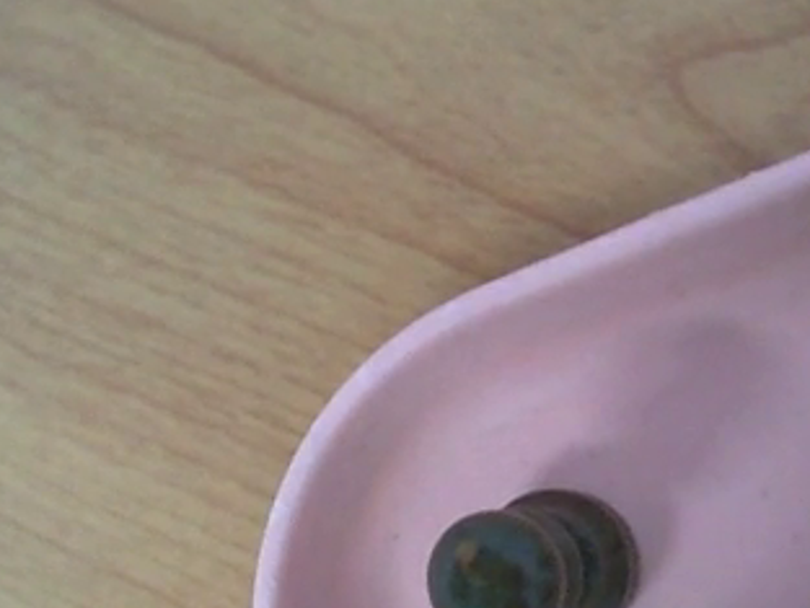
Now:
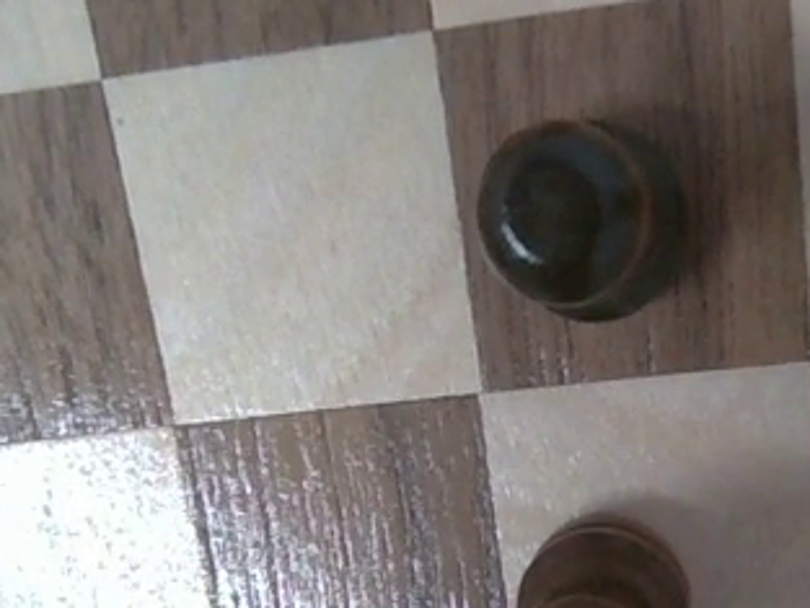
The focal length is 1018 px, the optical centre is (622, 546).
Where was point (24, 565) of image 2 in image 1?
out of view
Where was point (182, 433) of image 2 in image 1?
out of view
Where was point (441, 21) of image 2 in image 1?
out of view
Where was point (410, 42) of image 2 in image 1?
out of view
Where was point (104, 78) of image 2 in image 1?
out of view
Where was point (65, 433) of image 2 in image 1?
out of view
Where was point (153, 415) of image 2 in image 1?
out of view
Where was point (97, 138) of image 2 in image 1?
out of view
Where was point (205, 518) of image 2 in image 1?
out of view
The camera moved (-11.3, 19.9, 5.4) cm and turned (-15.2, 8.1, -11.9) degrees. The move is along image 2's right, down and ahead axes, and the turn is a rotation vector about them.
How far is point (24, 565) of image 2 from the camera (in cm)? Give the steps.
Same point in image 1: out of view, so can't triangulate
Depth by eye ≈ 10.1 cm
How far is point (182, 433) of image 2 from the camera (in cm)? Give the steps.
Same point in image 1: out of view, so can't triangulate
Depth by eye ≈ 9.6 cm
